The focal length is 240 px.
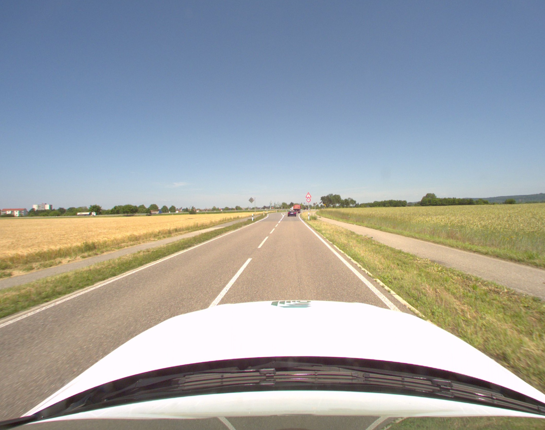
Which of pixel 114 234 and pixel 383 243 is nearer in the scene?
pixel 383 243

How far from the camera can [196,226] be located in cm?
3035

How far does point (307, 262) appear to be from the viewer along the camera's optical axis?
22.5 ft

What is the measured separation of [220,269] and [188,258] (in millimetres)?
2211

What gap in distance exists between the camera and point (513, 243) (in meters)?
9.69

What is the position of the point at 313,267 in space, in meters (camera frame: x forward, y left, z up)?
(6.24, -1.06, -1.34)

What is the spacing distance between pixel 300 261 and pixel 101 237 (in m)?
15.1

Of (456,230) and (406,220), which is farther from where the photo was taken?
(406,220)

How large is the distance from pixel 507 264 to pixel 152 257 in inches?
456

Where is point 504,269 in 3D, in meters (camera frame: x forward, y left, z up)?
(6.69, -6.74, -1.56)

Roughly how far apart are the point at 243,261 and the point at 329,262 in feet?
8.06

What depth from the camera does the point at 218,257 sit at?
8.12 m

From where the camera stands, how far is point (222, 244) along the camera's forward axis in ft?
36.2

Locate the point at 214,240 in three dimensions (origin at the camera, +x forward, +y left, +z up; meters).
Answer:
(12.79, 2.94, -1.27)

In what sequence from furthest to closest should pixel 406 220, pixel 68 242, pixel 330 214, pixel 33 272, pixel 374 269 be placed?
pixel 330 214
pixel 406 220
pixel 68 242
pixel 33 272
pixel 374 269

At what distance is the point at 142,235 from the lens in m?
19.6

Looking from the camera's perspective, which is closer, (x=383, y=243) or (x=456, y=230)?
(x=383, y=243)

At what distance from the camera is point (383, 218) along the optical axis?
24156 mm

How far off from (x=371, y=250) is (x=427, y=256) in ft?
6.68

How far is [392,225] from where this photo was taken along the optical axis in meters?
21.0

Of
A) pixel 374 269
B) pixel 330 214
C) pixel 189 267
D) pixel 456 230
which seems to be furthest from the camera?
pixel 330 214

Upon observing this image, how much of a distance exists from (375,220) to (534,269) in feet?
64.2

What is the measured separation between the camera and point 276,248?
9.36 m
